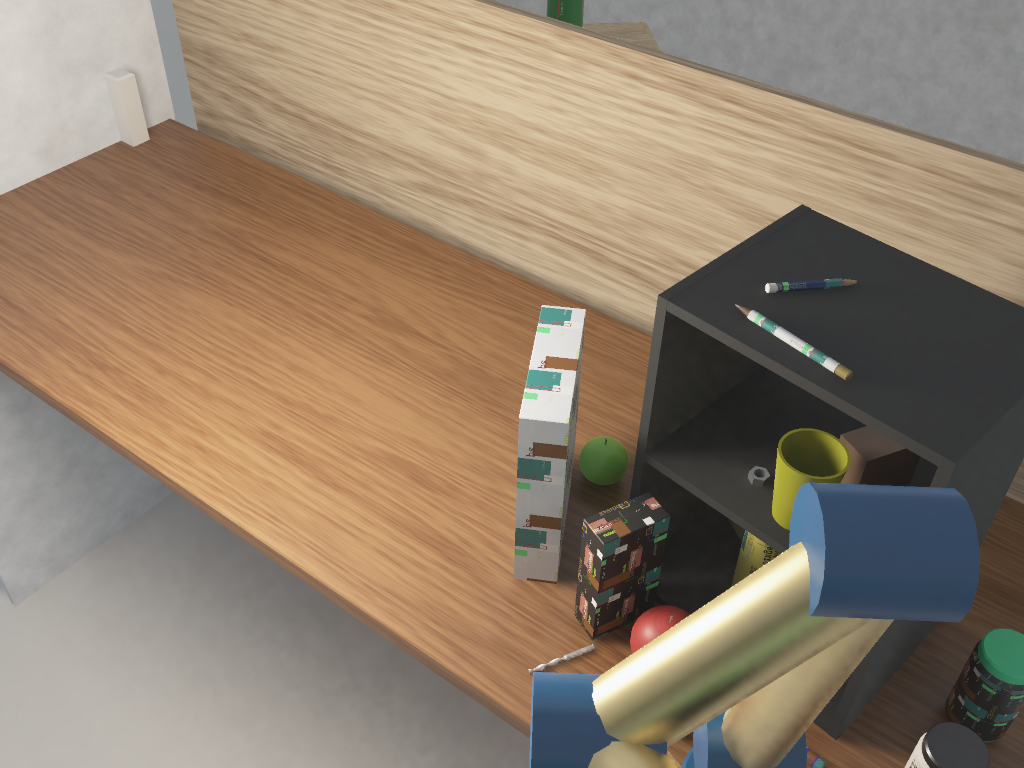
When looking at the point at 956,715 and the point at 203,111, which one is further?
the point at 203,111

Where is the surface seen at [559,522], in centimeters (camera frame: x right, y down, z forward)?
(5.5, 16.0, 119.6)

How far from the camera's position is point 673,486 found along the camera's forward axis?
1.240 m

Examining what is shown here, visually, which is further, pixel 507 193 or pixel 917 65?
pixel 917 65

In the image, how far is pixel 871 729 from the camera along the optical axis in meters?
1.131

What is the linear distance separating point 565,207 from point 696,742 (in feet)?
3.128

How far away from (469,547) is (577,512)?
0.153 metres

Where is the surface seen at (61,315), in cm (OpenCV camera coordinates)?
(-72.0, -10.9, 165.3)

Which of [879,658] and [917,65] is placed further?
[917,65]

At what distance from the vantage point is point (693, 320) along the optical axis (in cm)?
98.4

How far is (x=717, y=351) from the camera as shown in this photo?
1.138 meters

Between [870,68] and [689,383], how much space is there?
329.6 centimetres

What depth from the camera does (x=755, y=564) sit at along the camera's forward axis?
118.1cm

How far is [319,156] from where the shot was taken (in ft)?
6.707

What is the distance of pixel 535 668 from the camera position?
1.176m

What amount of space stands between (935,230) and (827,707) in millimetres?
624

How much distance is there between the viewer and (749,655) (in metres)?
0.660
